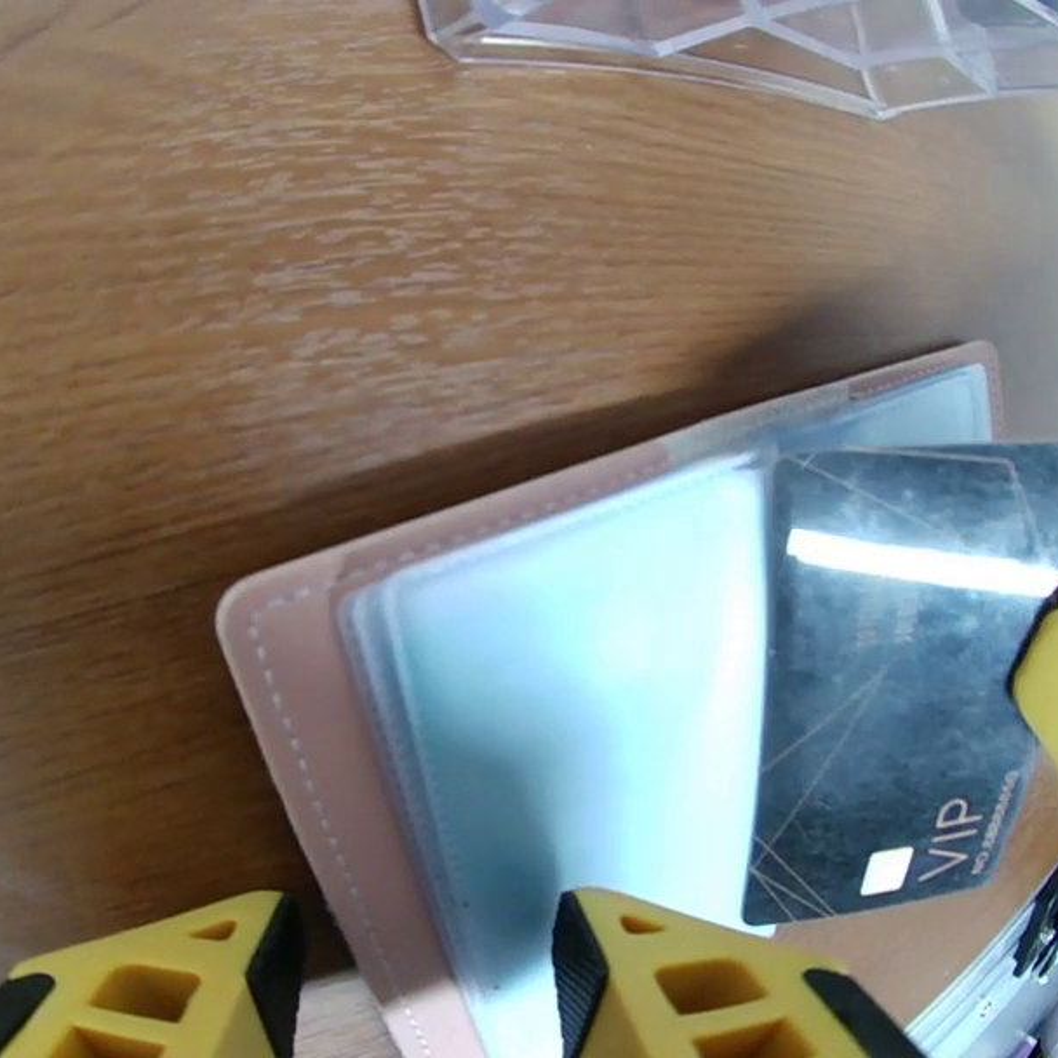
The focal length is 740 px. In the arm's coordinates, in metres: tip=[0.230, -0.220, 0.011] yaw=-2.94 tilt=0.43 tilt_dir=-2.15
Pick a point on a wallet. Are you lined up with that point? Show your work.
Wallet: pixel (481, 740)
Spot straight below the gripper: (445, 895)
Offset right in the picture ≈ 0.005 m
Offset up in the picture ≈ 0.024 m
Picture right, in the arm's axes = (cos(yaw), sin(yaw)) = (cos(-2.94), sin(-2.94)) = (-0.980, -0.200)
Picture up, in the arm's axes = (-sin(yaw), cos(yaw)) = (0.200, -0.980)
Move = offset right × picture right + offset up × picture up = 0.005 × (-0.980, -0.200) + 0.024 × (0.200, -0.980) = (0.000, -0.025) m
New position = tip + move = (0.230, -0.220) + (0.000, -0.025) = (0.230, -0.245) m
Distance to move = √(0.000² + (-0.025)²) = 0.025 m
Lined up (within 0.02 m)? 0.025 ≥ 0.02, so no
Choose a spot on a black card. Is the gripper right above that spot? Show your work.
Black card: pixel (916, 559)
Spot straight below the gripper: (445, 895)
Offset right in the picture ≈ 0.063 m
Offset up in the picture ≈ 0.046 m
Picture right, in the arm's axes = (cos(yaw), sin(yaw)) = (cos(-2.94), sin(-2.94)) = (-0.980, -0.200)
Picture up, in the arm's axes = (-sin(yaw), cos(yaw)) = (0.200, -0.980)
Move = offset right × picture right + offset up × picture up = 0.063 × (-0.980, -0.200) + 0.046 × (0.200, -0.980) = (-0.053, -0.058) m
New position = tip + move = (0.230, -0.220) + (-0.053, -0.058) = (0.177, -0.278) m
Distance to move = √((-0.053)² + (-0.058)²) = 0.079 m
Lined up (within 0.02 m)? 0.079 ≥ 0.02, so no
